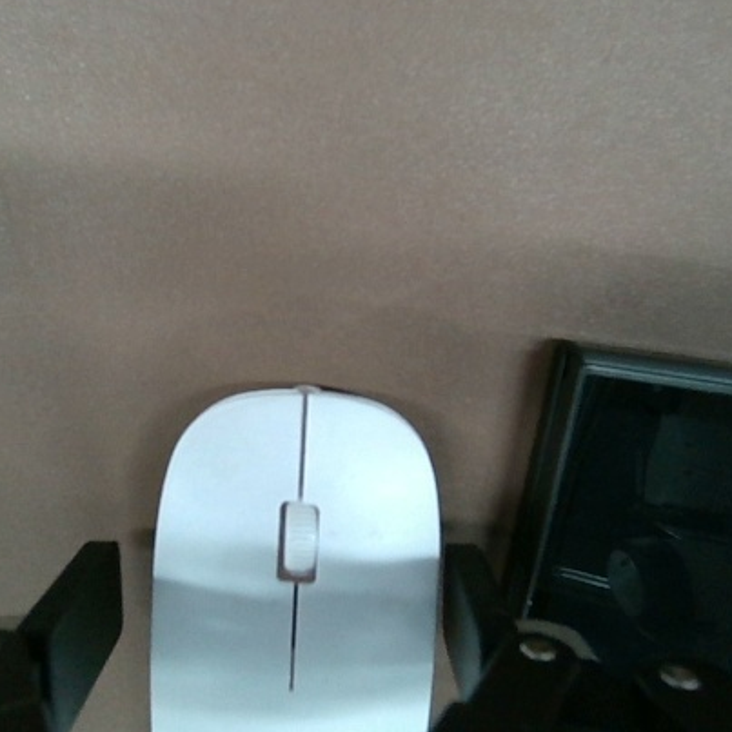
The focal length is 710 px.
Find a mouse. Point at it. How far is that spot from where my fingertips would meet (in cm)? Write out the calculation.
Where the fingertips would meet: at (281, 599), depth ~ 16.4 cm
Mouse: at (296, 534), depth ~ 13.3 cm
Forward = object depth - fingertip depth = 13.3 - 16.4 = -3.1 cm
Right of the fingertips ~ 0.5 cm
Down from the fingertips ~ -2.4 cm
Total distance = sqrt(forward**2 + right**2 + down**2) = sqrt((-3.1)**2 + 0.5**2 + (-2.4)**2) = 4.0 cm
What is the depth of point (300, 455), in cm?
13.4
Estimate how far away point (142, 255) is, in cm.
14.3
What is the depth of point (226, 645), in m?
0.14
